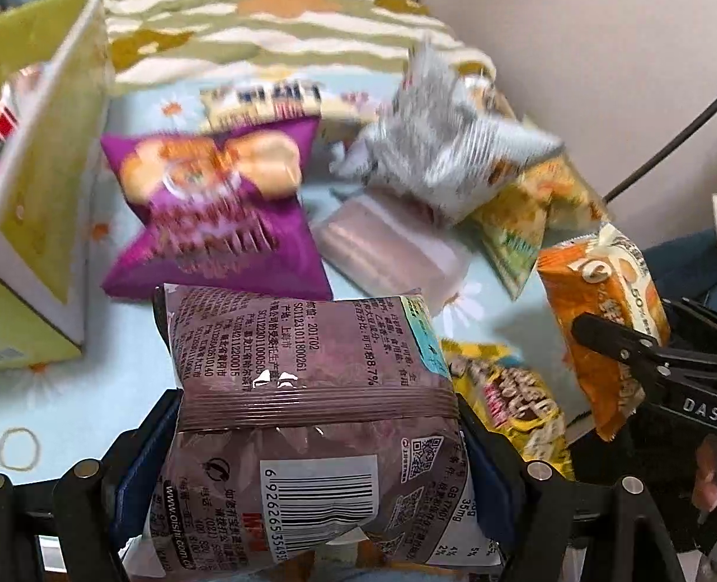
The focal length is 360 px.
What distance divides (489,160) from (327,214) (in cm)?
11.0

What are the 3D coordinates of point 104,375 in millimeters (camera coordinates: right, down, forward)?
(-154, 52, 178)

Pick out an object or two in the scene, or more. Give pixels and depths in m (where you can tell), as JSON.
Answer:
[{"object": "yellow-green cardboard box", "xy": [23, 269]}, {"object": "gold chocolate bag", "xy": [511, 398]}, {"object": "silver bag", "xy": [440, 140], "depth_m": 0.188}, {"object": "brown snack packet", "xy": [311, 410], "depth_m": 0.083}, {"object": "rubber band", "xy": [18, 448]}, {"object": "pale flat packet", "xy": [393, 246], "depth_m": 0.228}]

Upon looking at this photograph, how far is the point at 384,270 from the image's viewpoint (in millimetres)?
228

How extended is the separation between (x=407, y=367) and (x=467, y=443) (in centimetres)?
2.7

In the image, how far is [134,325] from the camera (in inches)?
7.59

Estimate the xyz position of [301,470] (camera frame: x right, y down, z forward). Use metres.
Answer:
(-0.012, 0.041, 0.076)

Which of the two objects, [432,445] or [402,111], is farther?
[402,111]

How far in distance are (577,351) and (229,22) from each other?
74.9 centimetres

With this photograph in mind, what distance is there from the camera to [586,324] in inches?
6.34

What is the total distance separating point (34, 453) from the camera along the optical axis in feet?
0.482

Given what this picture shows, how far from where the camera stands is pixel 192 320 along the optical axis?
0.328 feet

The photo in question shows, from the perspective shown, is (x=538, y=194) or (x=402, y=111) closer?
(x=402, y=111)

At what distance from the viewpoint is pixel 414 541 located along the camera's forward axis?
0.079m

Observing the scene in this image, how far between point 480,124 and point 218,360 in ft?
0.583

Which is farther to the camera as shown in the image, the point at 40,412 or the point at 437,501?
the point at 40,412

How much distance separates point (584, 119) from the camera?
2.095 feet

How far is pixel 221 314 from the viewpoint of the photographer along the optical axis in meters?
0.103
